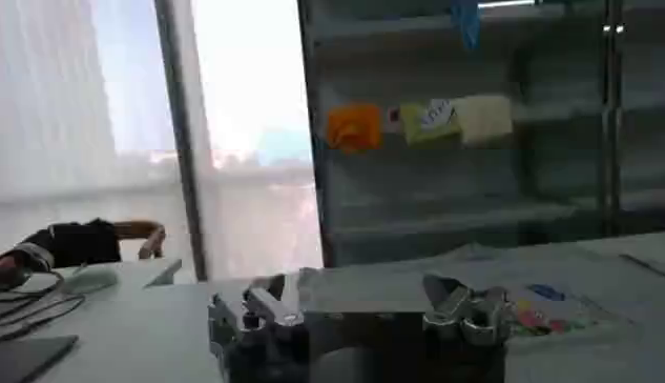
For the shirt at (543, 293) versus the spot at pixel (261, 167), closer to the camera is the shirt at (543, 293).
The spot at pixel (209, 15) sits 1.73 meters from the camera.
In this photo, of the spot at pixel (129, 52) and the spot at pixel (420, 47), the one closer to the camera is the spot at pixel (420, 47).
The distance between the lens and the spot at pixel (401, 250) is 1.61 meters.
